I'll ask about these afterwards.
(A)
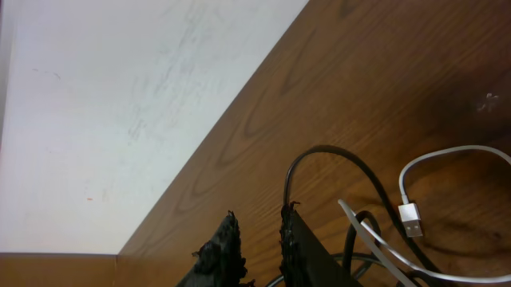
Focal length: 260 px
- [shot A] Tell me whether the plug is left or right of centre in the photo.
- Right
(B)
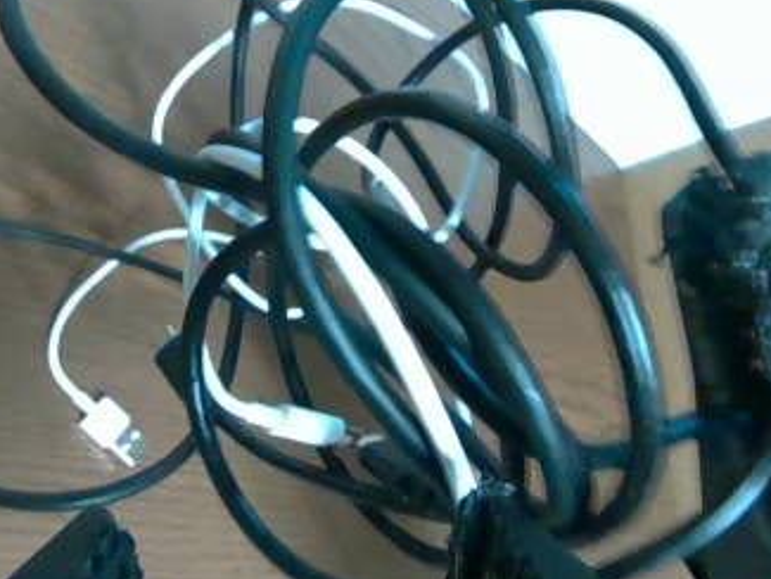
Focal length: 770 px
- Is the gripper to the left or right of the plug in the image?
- Right
